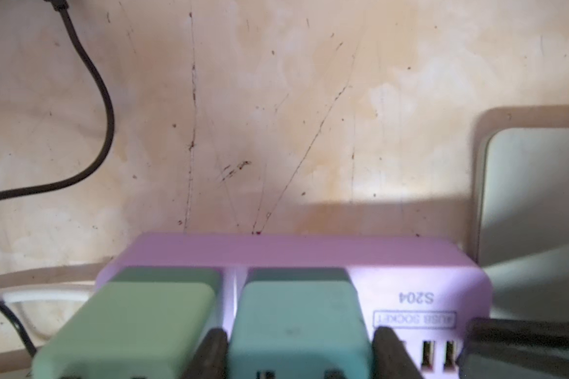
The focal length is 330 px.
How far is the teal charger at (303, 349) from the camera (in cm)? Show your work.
Actual size ≈ 3.8 cm
Edges: (228, 351), (371, 349)
Size in pixels = √((371 − 228)² + (351 − 349)²) = 143 px
Distance = focal length × actual size ÷ size in pixels = 330 × 3.8 ÷ 143 = 8.8 cm
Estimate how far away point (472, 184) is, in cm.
15.7
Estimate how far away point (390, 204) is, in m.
0.16
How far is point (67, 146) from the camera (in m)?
0.15
